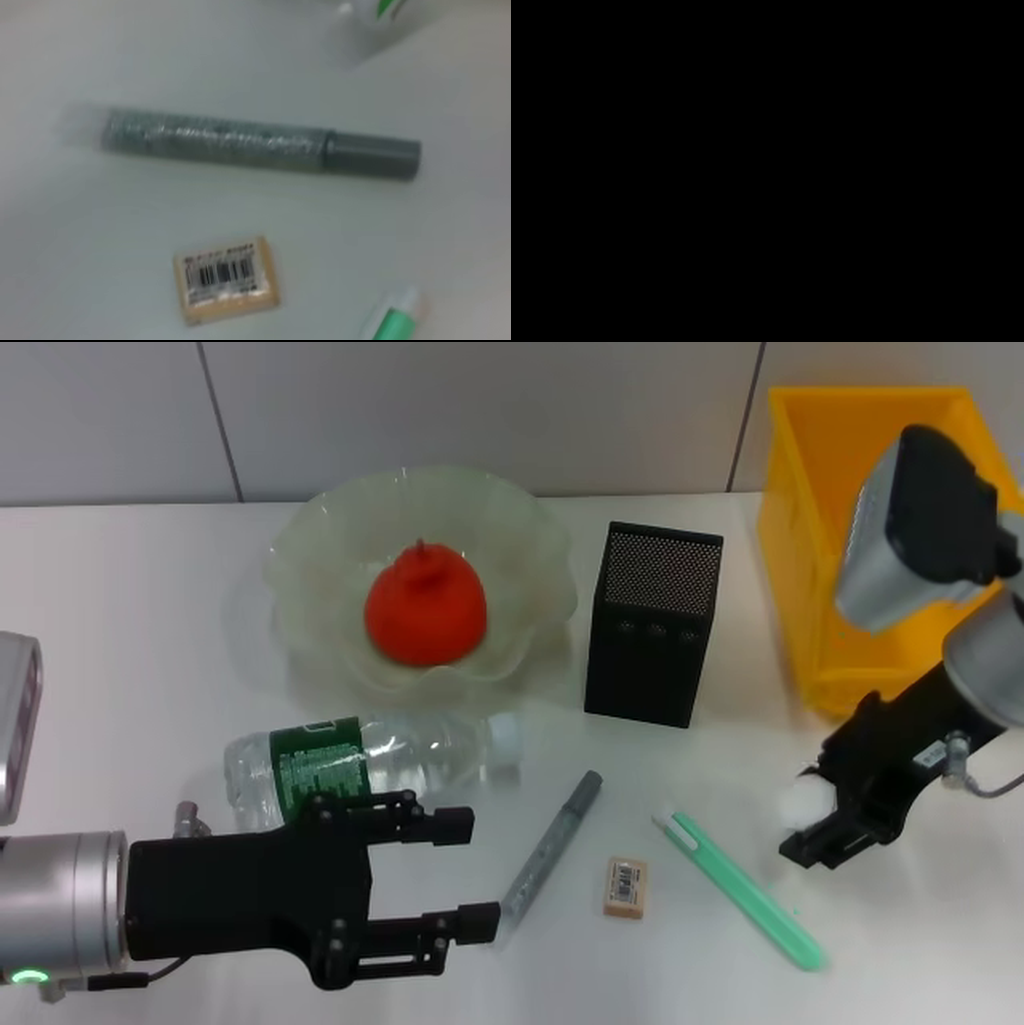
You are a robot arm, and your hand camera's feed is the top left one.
<question>The grey glue stick at pixel (257, 142) width?</question>
<answer>1.6 centimeters</answer>
<question>How far is the grey glue stick at pixel (257, 142) from where the picture was taken?</question>
<answer>25.1 centimeters</answer>
<question>How much length does the grey glue stick at pixel (257, 142) have?</question>
<answer>12.0 centimeters</answer>
